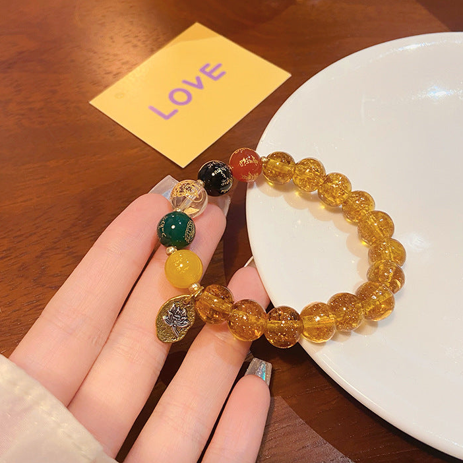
Prompt: Not the pixel distance, the real one: how far is the green jade bead at (176, 229) from the amber bead at (246, 320)?
Response: 3.1 centimeters

Prompt: In this picture, how far from the camera is the gold coin charm at (175, 318)?
Response: 19.2 centimeters

Prompt: Kindly provide the distance between the gold coin charm at (175, 318) and the bracelet at (280, 316).
Response: 2.8 centimeters

Prompt: What is the Euclidean distance between the spot at (235, 4) and the spot at (329, 84)?
Response: 7.3 centimeters

Prompt: The spot at (296, 272) is how far from the camera?
Response: 19.4 centimeters

Prompt: the depth at the amber bead at (246, 320)?
Response: 18.6 centimeters

Prompt: Compute the depth of the spot at (329, 84) in camera coordinates.
Response: 22.2 centimeters

